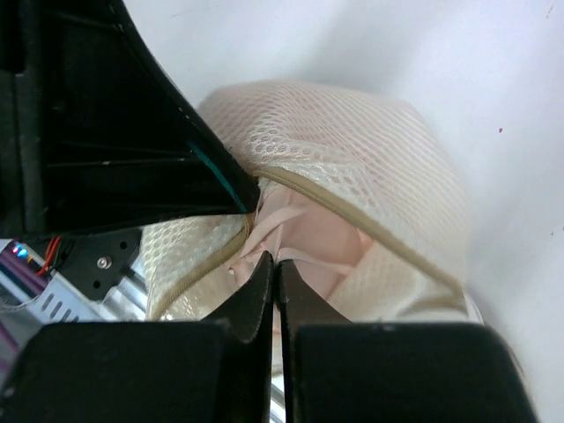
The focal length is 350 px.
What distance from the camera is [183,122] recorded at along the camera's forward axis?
0.380 ft

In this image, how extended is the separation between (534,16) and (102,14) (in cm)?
30.8

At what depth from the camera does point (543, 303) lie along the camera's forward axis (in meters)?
0.241

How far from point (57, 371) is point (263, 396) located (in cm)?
3.8

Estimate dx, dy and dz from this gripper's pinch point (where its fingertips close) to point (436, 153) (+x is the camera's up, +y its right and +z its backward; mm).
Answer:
(65, 119, -107)

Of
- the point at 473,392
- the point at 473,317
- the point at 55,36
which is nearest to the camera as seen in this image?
the point at 473,392

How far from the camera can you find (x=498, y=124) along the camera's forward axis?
0.256 metres

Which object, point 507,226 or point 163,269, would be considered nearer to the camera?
point 163,269

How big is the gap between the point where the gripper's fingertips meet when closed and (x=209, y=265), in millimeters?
34

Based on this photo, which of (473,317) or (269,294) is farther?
(473,317)

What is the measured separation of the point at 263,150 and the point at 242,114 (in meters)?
0.026

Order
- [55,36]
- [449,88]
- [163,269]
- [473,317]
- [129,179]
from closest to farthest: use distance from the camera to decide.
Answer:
[55,36] → [129,179] → [163,269] → [473,317] → [449,88]

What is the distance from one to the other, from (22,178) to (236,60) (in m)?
0.238

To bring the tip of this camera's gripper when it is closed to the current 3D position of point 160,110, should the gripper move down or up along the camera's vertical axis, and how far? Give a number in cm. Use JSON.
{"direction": "up", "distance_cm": 5.3}

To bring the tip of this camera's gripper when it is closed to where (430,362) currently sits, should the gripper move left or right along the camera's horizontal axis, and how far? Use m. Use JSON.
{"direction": "right", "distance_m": 0.016}

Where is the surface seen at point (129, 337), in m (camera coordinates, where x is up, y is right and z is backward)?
(-0.012, -0.015, -0.034)

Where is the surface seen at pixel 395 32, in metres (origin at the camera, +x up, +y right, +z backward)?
(0.144, 0.092, -0.274)

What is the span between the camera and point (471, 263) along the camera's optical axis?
25.1cm

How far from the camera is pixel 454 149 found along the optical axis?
259 mm

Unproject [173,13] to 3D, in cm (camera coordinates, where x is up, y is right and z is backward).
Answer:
(17.9, -9.7, -30.8)

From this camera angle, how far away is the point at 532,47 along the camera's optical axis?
0.256 meters

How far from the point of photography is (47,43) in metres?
0.083

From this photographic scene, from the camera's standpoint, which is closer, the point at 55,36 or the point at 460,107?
the point at 55,36

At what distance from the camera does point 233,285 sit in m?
0.175

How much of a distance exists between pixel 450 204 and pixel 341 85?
4.93 inches

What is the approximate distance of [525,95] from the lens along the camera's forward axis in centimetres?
25.4

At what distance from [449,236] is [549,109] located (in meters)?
0.121
